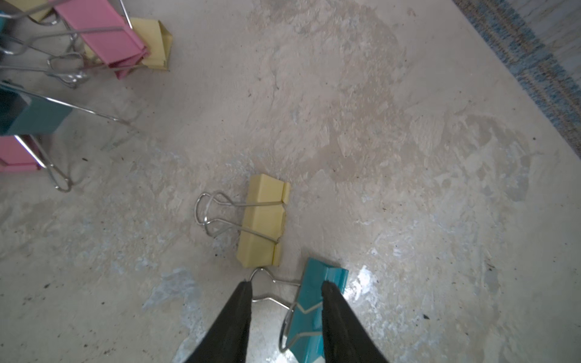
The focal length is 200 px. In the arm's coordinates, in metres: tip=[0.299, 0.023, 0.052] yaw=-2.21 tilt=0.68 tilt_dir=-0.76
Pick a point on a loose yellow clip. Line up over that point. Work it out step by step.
Loose yellow clip: at (264, 227)
Going straight down, the gripper lands at: (282, 275)
Error right in the picture ≈ -0.012 m
Error up in the picture ≈ 0.028 m
Picture right, in the arm's axes = (cos(yaw), sin(yaw)) = (cos(-2.21), sin(-2.21)) = (-0.597, -0.803)
Picture up, in the arm's axes = (-sin(yaw), cos(yaw)) = (0.803, -0.597)
Move = error right · picture right + error up · picture up = -0.012 · (-0.597, -0.803) + 0.028 · (0.803, -0.597) = (0.030, -0.007) m
New position = tip + move = (0.299, 0.023) + (0.030, -0.007) = (0.329, 0.016) m
Length of the move = √(0.030² + (-0.007)²) = 0.031 m
Already lined up (within 0.02 m)? 0.031 ≥ 0.02, so no
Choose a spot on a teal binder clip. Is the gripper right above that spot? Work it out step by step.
Teal binder clip: at (314, 301)
Going straight down, the gripper lands at: (282, 275)
Error right in the picture ≈ 0.019 m
Error up in the picture ≈ -0.012 m
Picture right, in the arm's axes = (cos(yaw), sin(yaw)) = (cos(-2.21), sin(-2.21)) = (-0.597, -0.803)
Picture up, in the arm's axes = (-sin(yaw), cos(yaw)) = (0.803, -0.597)
Move = error right · picture right + error up · picture up = 0.019 · (-0.597, -0.803) + (-0.012) · (0.803, -0.597) = (-0.021, -0.008) m
New position = tip + move = (0.299, 0.023) + (-0.021, -0.008) = (0.278, 0.015) m
Length of the move = √((-0.021)² + (-0.008)²) = 0.022 m
Lined up (within 0.02 m)? 0.022 ≥ 0.02, so no
